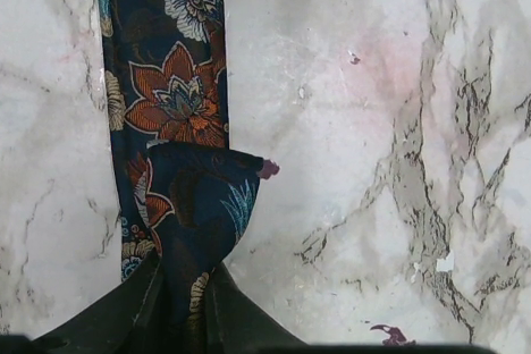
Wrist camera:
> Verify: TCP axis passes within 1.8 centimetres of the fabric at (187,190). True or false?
False.
